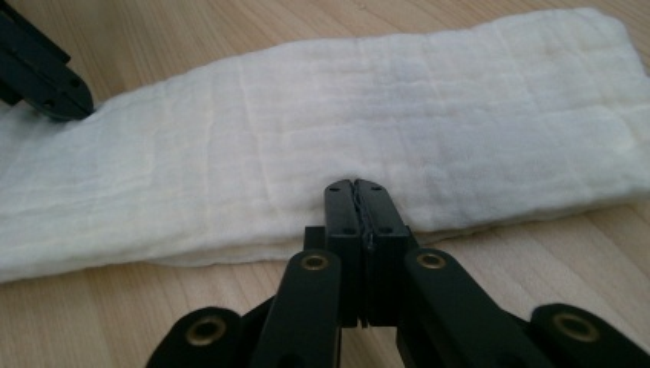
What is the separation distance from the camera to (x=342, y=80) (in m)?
0.14

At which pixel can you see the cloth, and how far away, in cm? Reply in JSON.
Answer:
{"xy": [344, 108], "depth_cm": 13.1}

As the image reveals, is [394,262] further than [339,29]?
No

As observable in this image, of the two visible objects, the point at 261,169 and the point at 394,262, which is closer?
the point at 394,262

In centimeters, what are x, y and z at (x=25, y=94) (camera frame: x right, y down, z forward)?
(-11.0, -3.3, 12.1)

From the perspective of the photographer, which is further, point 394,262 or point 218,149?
point 218,149

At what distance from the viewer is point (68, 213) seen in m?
0.10

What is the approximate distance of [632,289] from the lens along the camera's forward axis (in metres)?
0.10

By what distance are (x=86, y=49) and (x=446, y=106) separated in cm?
16.9

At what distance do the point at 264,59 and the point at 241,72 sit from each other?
1.1 cm

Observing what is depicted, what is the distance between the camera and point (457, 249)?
0.356ft

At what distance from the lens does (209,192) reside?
0.380ft

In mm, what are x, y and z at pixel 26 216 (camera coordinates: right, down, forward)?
(-85, 10, 95)

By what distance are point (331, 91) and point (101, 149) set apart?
85 mm

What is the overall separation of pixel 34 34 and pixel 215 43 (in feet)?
0.22

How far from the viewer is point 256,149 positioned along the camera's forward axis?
0.401 ft

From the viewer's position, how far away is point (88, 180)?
0.10 meters

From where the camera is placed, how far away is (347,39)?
0.15 m
